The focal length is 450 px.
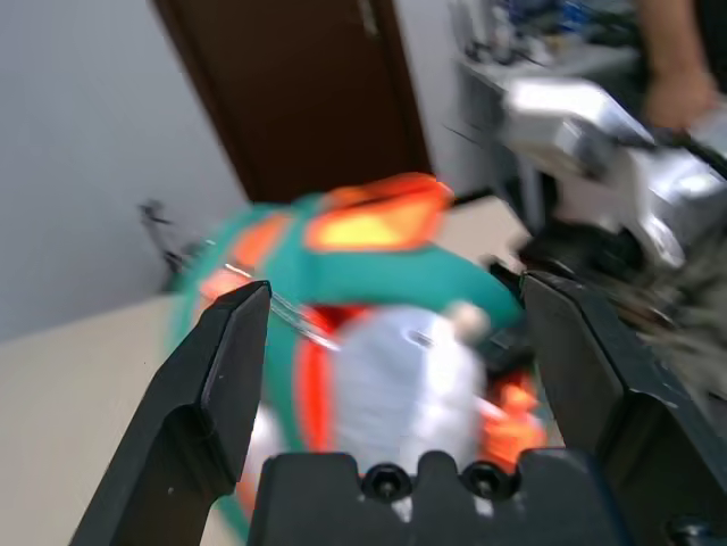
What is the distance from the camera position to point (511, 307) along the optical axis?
0.228 meters

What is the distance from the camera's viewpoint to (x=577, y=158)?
0.202m

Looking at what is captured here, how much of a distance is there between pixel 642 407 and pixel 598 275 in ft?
0.538

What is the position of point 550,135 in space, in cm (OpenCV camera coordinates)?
(8.5, -6.4, 20.3)

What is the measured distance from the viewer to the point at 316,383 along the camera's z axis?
19.0 cm

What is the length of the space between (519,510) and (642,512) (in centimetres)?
3.3

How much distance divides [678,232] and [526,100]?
10.7 cm

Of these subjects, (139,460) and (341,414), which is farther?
(341,414)

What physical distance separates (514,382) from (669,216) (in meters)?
0.118

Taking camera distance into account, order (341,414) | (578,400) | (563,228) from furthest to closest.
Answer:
1. (563,228)
2. (341,414)
3. (578,400)

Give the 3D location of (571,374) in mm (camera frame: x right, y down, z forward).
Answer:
(44, 21, 94)

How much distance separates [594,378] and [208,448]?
0.074m

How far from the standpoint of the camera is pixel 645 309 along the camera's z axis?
208 mm

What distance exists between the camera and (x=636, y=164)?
20.3 centimetres

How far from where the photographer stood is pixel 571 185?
9.03 inches

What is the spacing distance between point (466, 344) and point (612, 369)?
10.9cm

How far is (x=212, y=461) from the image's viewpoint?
86 mm

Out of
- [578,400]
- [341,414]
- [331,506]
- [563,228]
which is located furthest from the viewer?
[563,228]

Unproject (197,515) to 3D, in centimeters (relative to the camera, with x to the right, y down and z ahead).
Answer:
(-3.2, 4.6, 8.4)

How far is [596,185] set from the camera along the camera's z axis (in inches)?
8.71

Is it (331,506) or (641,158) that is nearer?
(331,506)

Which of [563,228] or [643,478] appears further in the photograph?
[563,228]

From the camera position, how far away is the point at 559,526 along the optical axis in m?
0.059
